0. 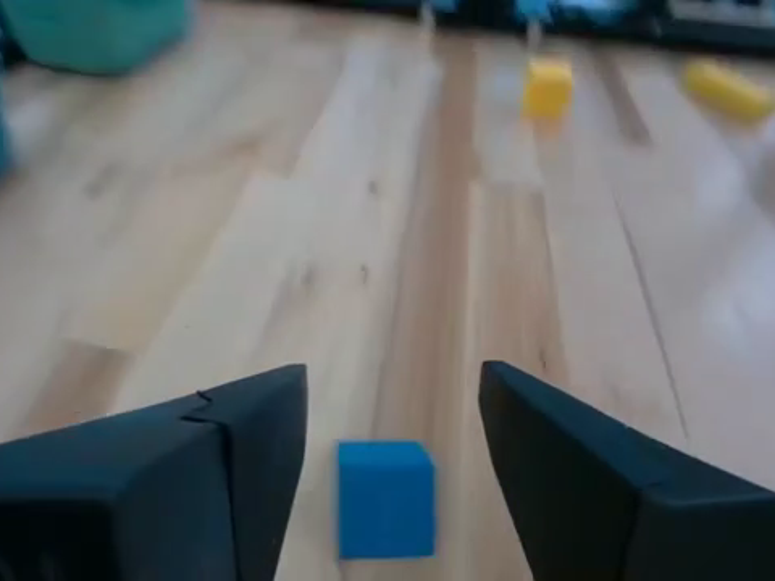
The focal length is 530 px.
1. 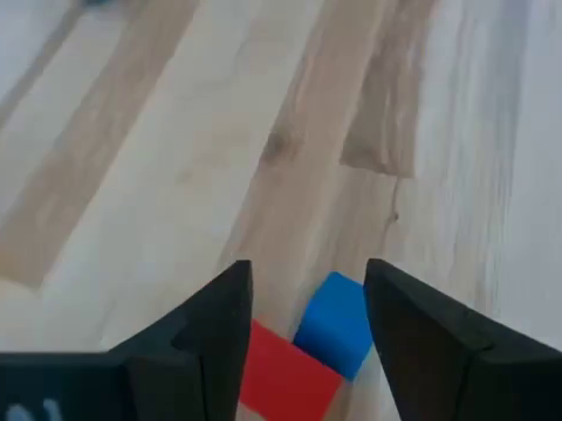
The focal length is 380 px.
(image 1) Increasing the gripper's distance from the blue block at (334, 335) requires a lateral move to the left.
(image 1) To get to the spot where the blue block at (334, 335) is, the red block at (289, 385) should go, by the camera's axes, 19 millimeters right, 17 millimeters up and 8 millimeters forward.
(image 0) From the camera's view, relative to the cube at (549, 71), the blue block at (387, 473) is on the left.
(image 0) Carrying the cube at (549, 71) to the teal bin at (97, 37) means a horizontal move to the left in the frame.
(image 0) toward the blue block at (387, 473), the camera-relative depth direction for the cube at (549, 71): closer
